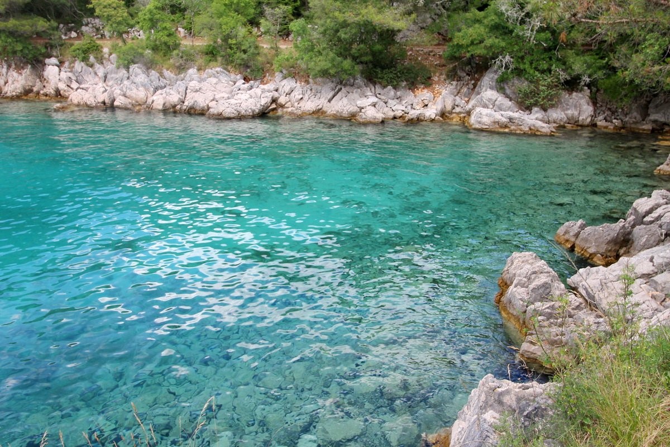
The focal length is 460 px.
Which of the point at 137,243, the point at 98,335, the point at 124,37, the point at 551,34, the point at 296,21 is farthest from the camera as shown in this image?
the point at 124,37

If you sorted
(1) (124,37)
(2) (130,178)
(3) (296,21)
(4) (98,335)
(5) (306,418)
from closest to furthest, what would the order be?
1. (5) (306,418)
2. (4) (98,335)
3. (2) (130,178)
4. (3) (296,21)
5. (1) (124,37)

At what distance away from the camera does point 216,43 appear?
4181cm

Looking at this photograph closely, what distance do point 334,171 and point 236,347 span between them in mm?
13327

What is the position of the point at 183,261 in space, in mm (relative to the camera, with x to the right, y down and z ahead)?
(-3968, 987, 11938)

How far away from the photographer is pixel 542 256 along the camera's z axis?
12.3 meters

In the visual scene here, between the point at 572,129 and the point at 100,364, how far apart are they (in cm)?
3161

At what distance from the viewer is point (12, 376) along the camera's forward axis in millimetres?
7777

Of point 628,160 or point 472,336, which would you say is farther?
point 628,160

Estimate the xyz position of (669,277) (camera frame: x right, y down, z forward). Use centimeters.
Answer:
(635, 103, 866)

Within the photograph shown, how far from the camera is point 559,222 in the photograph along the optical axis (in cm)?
1483

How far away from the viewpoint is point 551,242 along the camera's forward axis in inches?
524

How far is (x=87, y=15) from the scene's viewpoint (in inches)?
2141

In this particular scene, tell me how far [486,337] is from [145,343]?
6.63 metres

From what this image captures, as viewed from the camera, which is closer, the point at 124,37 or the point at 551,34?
the point at 551,34

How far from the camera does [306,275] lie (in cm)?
1141

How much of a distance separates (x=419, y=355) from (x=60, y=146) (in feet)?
80.0

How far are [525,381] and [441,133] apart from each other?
23.6 metres

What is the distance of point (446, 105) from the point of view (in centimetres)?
3447

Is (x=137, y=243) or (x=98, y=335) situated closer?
(x=98, y=335)

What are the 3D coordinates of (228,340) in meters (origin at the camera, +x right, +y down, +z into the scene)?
(-2.06, 2.27, 8.85)

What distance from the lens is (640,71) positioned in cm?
2158

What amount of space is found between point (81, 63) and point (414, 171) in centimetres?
3915
